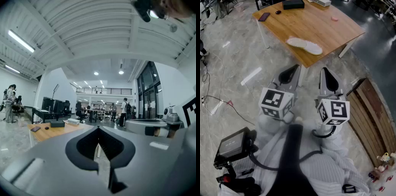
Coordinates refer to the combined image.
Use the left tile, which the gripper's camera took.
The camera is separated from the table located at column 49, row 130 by 0.58m.
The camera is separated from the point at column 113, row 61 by 4.05m.
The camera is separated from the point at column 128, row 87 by 5.97m.
